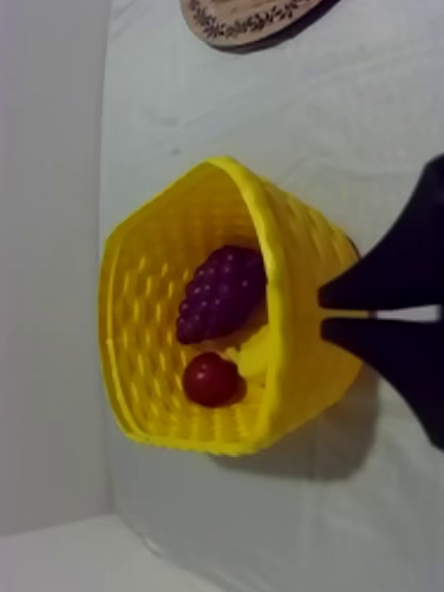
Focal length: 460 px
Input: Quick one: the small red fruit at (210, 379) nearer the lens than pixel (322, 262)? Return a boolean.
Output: False
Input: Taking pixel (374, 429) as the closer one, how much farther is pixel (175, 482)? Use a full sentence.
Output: Along the optical axis, pixel (175, 482) is offset behind pixel (374, 429) by 0.221 metres.
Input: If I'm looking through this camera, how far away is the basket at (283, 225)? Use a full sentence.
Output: From the viewpoint of this photo, the basket at (283, 225) is 0.262 metres away.
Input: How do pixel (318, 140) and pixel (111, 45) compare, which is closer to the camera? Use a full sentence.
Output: When pixel (318, 140) and pixel (111, 45) are compared by distance to the camera, the closer is pixel (318, 140).
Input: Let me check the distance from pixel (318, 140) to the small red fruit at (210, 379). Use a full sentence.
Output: The direct distance between pixel (318, 140) and the small red fruit at (210, 379) works out to 0.229 metres.
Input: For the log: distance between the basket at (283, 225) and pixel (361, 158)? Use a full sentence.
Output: The vector from the basket at (283, 225) to pixel (361, 158) has a length of 0.109 metres.
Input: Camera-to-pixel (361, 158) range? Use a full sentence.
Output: The distance between the lens and pixel (361, 158) is 0.320 metres.
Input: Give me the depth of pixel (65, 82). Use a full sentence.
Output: From the lens, pixel (65, 82) is about 0.664 metres away.
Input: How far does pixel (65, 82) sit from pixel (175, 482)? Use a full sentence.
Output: The Euclidean distance from pixel (175, 482) to pixel (65, 82) measures 0.633 metres.
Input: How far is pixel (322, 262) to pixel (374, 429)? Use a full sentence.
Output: Going straight from pixel (322, 262) to pixel (374, 429) covers 0.134 metres.
